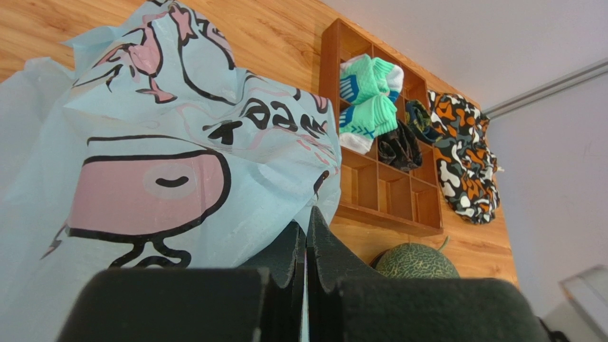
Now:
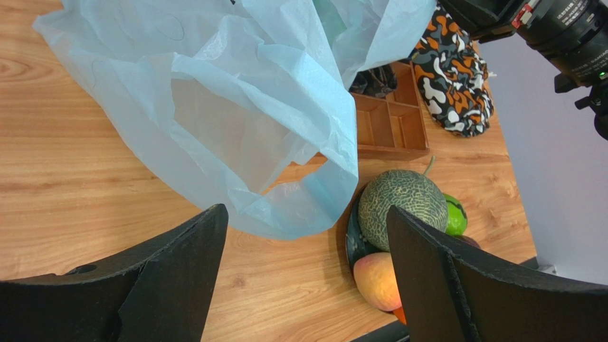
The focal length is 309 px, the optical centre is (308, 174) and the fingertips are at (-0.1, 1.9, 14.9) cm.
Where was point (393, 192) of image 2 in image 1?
[413, 265]
